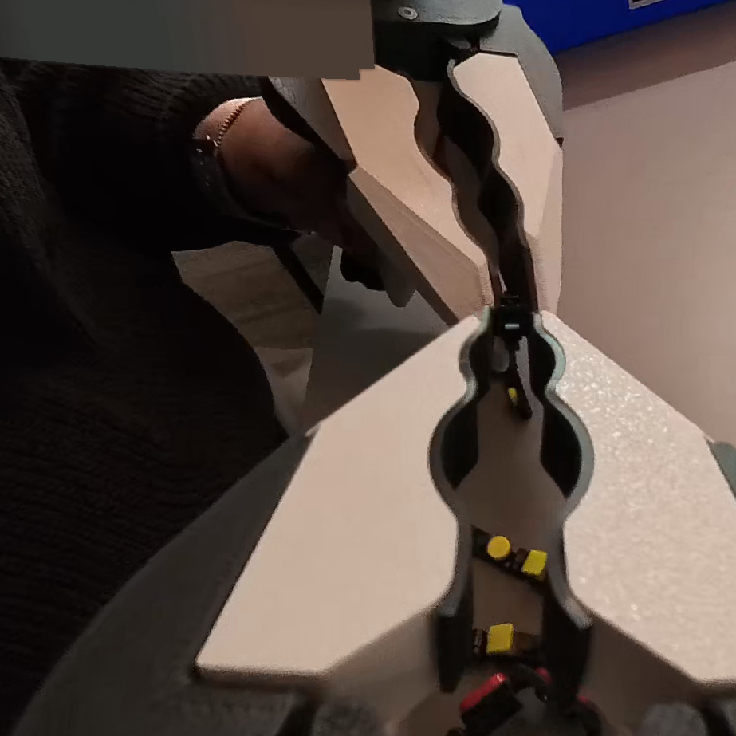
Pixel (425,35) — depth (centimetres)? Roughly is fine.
20 cm

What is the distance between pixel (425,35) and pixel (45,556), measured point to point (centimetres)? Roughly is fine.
20 cm

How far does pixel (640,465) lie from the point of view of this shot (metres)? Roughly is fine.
0.08 m

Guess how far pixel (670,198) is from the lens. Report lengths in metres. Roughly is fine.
0.30 m

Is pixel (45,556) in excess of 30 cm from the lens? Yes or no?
no

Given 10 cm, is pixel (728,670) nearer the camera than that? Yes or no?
yes

